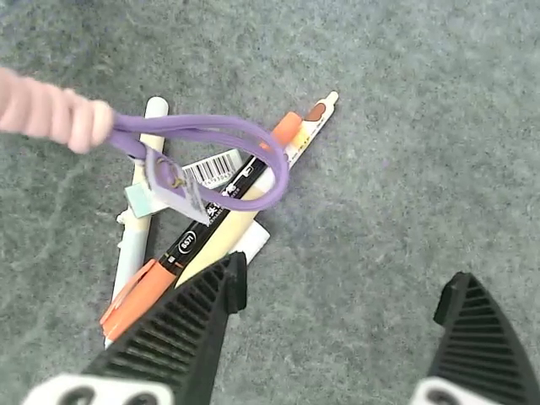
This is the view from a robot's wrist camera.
measured depth of the orange marker at pixel <143, 295> (m): 0.179
the purple loop strap at pixel <215, 152> depth estimate (m): 0.213
the spot at pixel <473, 345> z distance from camera (m): 0.087
the spot at pixel <243, 357> camera range (m): 0.203
the spot at pixel <35, 302> camera range (m): 0.192
estimated depth of the spot at pixel <477, 372> (m): 0.080
camera range to the spot at pixel <406, 239> (m): 0.223
